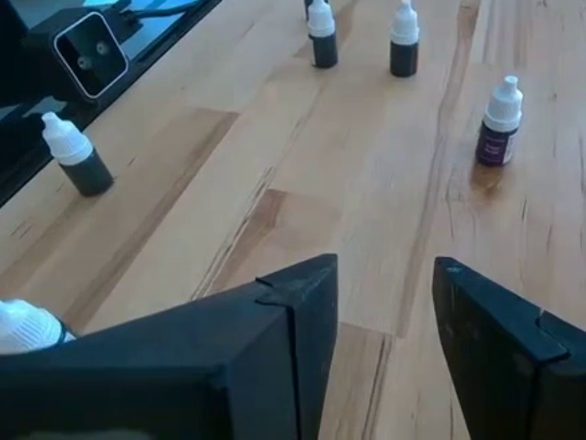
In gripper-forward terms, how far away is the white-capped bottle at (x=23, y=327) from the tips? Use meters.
around 0.023 m
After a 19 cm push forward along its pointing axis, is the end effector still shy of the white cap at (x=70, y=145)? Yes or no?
no
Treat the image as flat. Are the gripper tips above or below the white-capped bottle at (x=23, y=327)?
above
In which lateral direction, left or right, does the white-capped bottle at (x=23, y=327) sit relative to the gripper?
left
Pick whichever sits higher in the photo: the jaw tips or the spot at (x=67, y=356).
the jaw tips
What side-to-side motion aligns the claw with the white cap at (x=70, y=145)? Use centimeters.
left: 15.0 cm
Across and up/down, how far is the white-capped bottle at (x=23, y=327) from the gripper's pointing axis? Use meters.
left: 0.118 m, down: 0.033 m
